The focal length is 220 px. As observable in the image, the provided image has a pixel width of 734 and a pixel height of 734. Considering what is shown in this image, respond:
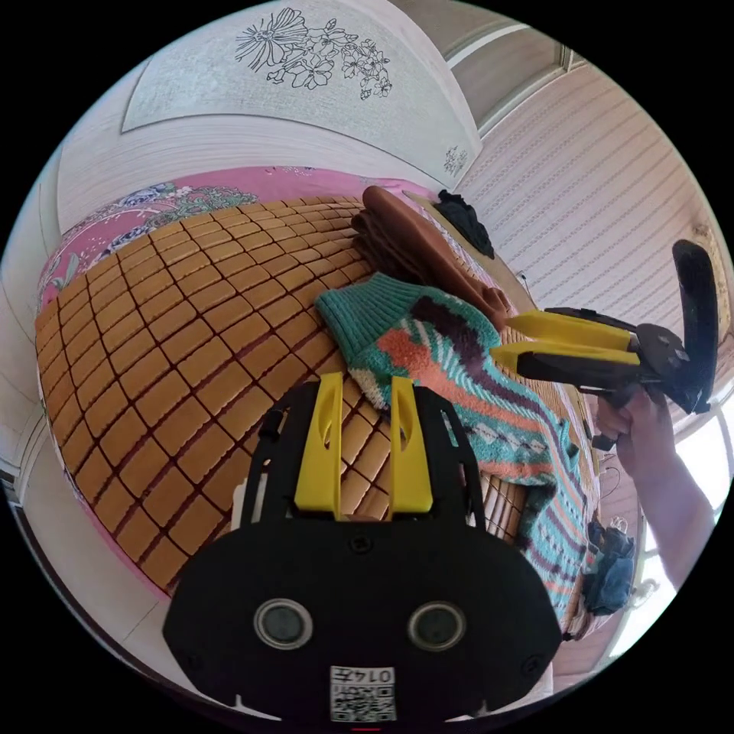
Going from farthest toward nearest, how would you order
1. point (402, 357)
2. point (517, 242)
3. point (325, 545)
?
point (517, 242) → point (402, 357) → point (325, 545)

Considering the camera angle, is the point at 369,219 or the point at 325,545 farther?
the point at 369,219

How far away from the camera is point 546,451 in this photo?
282 millimetres

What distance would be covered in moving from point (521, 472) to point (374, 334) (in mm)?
289

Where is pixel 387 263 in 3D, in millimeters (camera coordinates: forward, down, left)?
(276, -153, -22)

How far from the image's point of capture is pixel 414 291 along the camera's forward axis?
211mm

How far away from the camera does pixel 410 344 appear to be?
0.638 feet

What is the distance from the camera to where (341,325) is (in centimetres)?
19.7

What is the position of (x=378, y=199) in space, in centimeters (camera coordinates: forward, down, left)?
(25.5, -25.4, -1.0)

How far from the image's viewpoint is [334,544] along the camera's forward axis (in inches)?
1.76

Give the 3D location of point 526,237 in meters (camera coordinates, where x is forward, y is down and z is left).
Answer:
(1.114, -0.973, -1.109)

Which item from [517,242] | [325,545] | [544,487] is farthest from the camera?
[517,242]

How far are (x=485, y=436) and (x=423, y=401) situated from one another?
0.686 feet

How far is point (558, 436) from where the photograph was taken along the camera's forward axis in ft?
1.340

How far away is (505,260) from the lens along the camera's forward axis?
129.3 cm

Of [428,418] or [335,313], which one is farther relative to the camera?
[335,313]

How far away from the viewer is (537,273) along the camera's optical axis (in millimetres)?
1217

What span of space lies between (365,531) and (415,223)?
0.336 metres

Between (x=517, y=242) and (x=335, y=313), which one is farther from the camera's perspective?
(x=517, y=242)

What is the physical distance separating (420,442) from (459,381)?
0.194 meters

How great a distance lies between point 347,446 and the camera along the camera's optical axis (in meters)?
0.170

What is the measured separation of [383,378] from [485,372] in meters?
0.203

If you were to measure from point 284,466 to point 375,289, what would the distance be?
0.652ft
